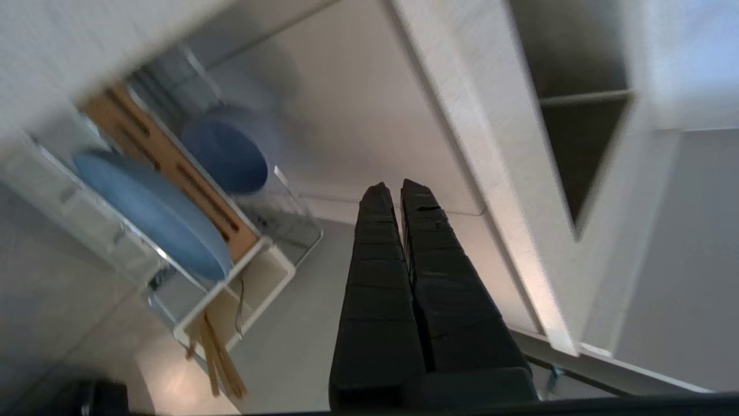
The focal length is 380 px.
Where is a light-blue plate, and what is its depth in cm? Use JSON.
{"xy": [127, 182], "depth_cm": 33.7}
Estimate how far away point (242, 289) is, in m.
0.498
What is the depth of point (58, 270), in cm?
82.3
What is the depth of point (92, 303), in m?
0.871
